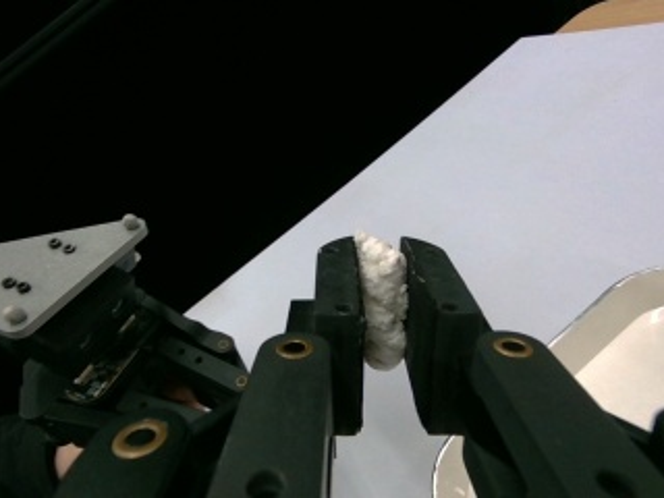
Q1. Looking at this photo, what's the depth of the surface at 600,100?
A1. ~34.2 centimetres

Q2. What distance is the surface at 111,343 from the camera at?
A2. ~17.0 centimetres

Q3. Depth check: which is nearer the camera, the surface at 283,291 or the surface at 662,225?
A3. the surface at 662,225

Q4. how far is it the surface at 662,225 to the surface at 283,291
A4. ~28.9 centimetres

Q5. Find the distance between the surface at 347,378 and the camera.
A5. ~7.6 centimetres

